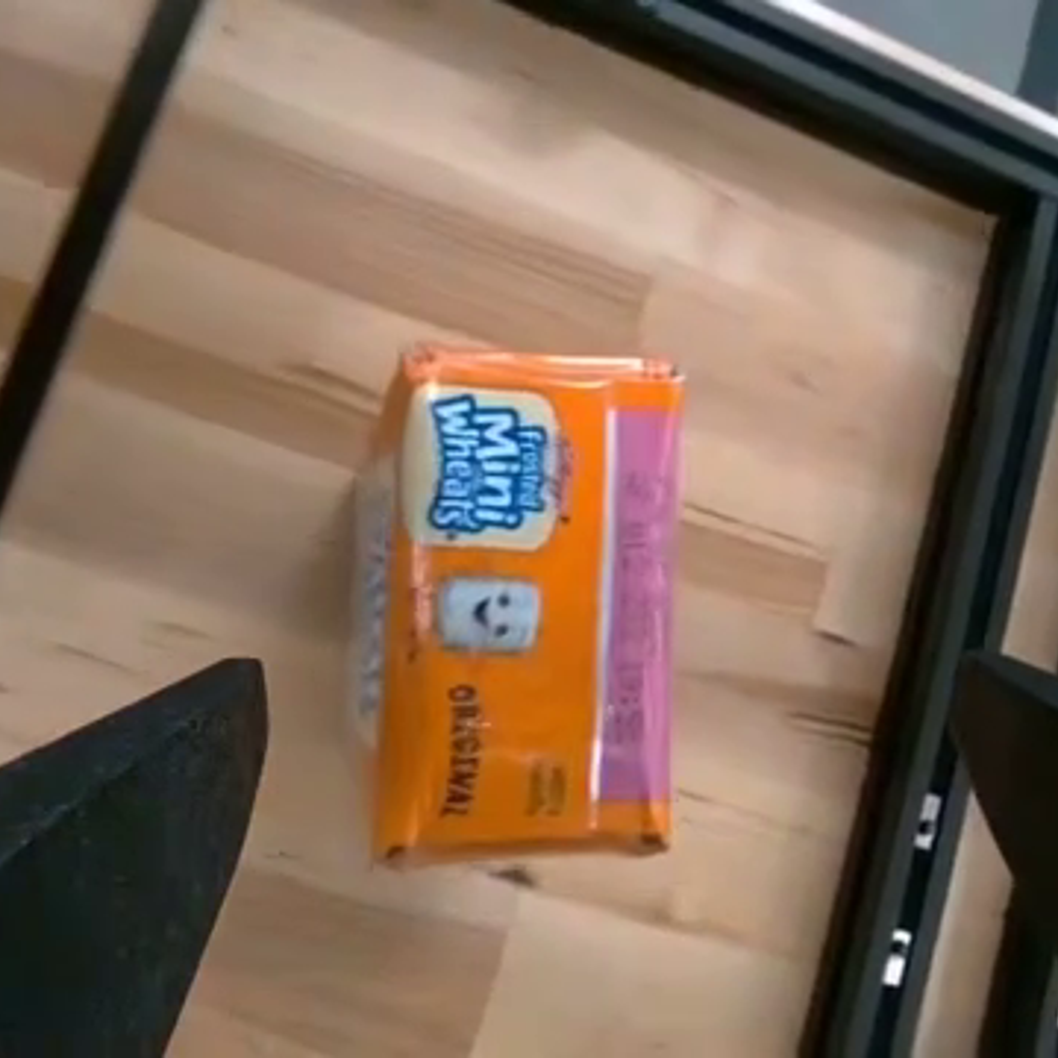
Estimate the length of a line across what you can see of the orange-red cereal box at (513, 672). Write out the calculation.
Physical size ≈ 7.0 cm
Edge pixels: (508, 854), (522, 354)
Size in pixels = √((522 - 508)² + (854 - 354)²) = 500 px
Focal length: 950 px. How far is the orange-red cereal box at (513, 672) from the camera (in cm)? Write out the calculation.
Depth = focal length · physical size / size in pixels = 950 · 7.0 / 500 = 13.3 cm
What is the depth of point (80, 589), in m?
0.231
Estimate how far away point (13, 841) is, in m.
0.065
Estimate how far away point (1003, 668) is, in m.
0.099
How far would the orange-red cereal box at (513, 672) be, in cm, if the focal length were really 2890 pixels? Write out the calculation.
Depth = focal length · physical size / size in pixels = 2890 · 7.0 / 500 = 40.5 cm
